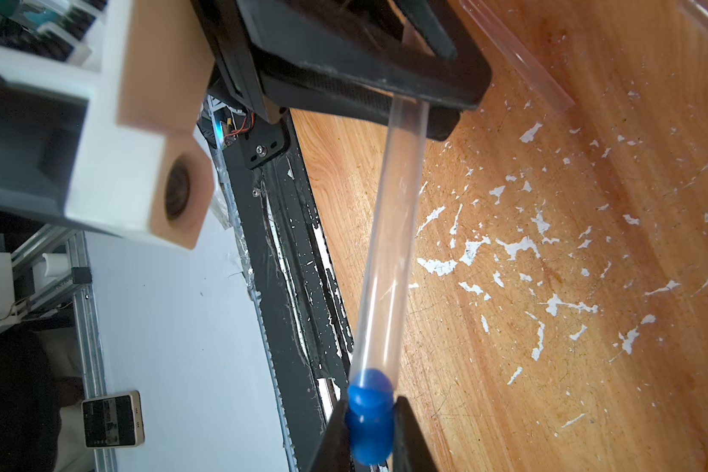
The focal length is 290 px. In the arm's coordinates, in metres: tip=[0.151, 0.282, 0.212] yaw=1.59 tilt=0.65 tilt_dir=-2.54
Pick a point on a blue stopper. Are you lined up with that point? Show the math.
Blue stopper: at (371, 417)
Going straight down, the gripper lands at: (374, 413)
Error right in the picture ≈ 0.005 m
Error up in the picture ≈ 0.006 m
Picture right, in the arm's axes = (cos(yaw), sin(yaw)) = (cos(1.59), sin(1.59)) = (-0.019, 1.000)
Picture up, in the arm's axes = (-sin(yaw), cos(yaw)) = (-1.000, -0.019)
Move = error right × picture right + error up × picture up = 0.005 × (-0.019, 1.000) + 0.006 × (-1.000, -0.019) = (-0.006, 0.005) m
New position = tip + move = (0.151, 0.282) + (-0.006, 0.005) = (0.145, 0.287) m
Distance to move = √((-0.006)² + 0.005²) = 0.008 m
Lined up (within 0.02 m)? 0.008 < 0.02, so yes
